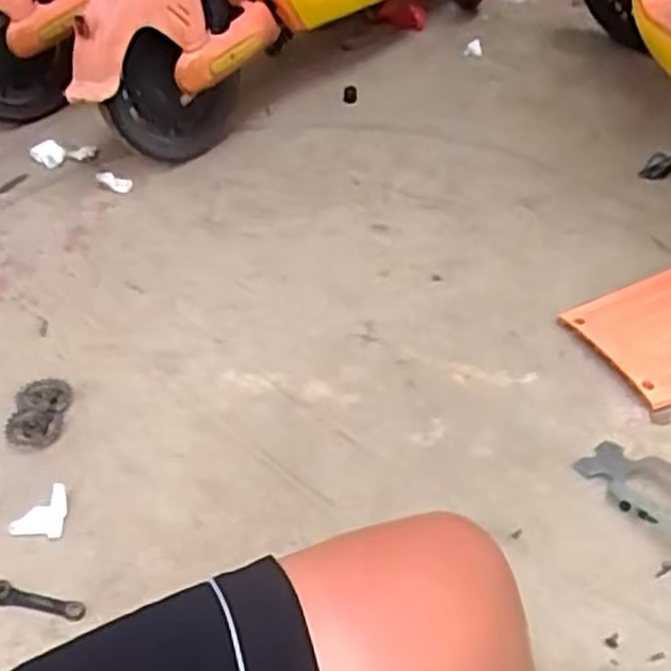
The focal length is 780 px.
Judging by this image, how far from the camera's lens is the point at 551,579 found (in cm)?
101.8

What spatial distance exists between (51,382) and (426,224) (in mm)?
784

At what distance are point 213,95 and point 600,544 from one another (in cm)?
122.3

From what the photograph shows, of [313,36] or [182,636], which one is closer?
[182,636]

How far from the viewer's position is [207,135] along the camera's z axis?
1734 millimetres

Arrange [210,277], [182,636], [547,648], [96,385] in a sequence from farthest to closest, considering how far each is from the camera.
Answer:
1. [210,277]
2. [96,385]
3. [547,648]
4. [182,636]

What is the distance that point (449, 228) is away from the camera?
1.564m

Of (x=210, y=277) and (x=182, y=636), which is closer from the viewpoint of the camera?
(x=182, y=636)

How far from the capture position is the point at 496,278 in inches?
57.46

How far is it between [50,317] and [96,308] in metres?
0.079

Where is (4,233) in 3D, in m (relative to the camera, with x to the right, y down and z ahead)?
(-0.640, -0.197, 1.485)

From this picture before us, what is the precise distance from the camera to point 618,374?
49.83 inches

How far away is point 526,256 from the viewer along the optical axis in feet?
4.973

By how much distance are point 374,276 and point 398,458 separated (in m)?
0.403

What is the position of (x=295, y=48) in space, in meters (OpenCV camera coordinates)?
(-0.103, -0.732, 1.983)

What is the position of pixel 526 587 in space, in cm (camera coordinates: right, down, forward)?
(24.5, 32.4, 101.2)

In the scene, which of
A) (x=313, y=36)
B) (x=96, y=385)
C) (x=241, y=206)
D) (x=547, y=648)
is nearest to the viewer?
(x=547, y=648)

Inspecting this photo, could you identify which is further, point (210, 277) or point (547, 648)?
point (210, 277)

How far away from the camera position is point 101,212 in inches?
63.54

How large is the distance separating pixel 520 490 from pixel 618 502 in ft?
0.433

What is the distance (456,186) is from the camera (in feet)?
5.490

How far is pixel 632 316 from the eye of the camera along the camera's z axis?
1.337m

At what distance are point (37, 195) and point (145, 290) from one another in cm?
43.3
